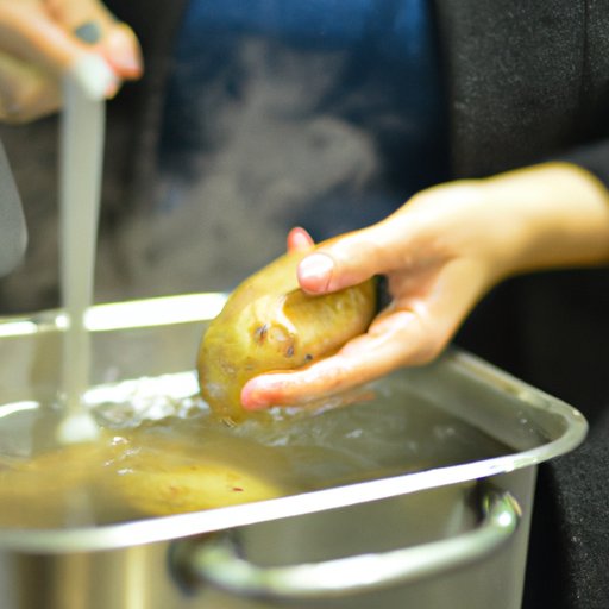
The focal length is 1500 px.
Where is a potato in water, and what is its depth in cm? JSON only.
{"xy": [276, 330], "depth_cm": 69.6}
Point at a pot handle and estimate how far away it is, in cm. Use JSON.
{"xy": [359, 566], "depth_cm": 59.0}
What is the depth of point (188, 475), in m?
0.664
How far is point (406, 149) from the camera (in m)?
0.892
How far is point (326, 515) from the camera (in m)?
0.606
